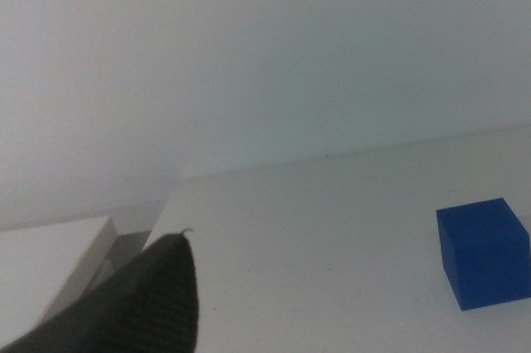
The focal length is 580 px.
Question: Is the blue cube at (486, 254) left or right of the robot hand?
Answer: right

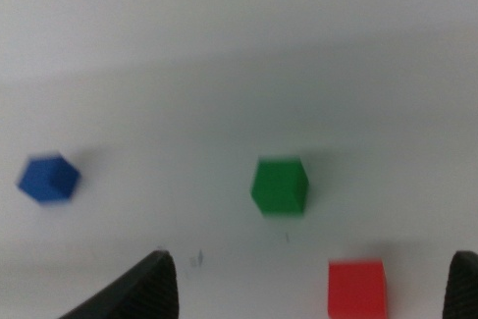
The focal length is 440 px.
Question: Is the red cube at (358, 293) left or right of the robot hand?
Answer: right

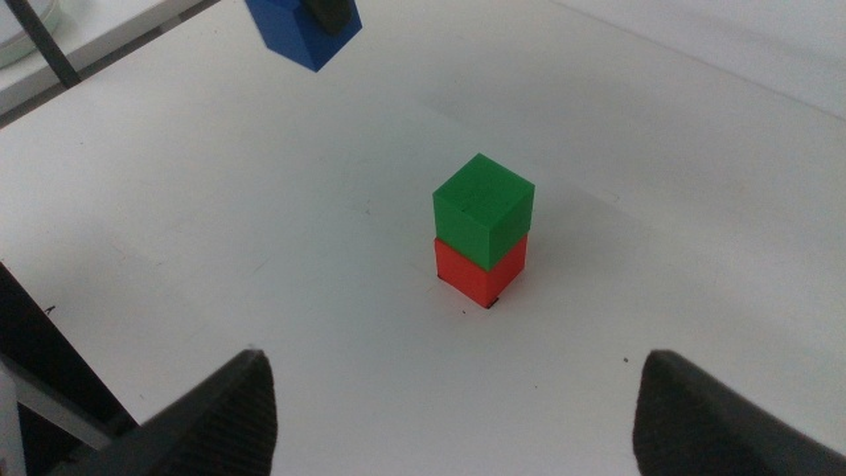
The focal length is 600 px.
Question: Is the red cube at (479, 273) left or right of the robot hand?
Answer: right

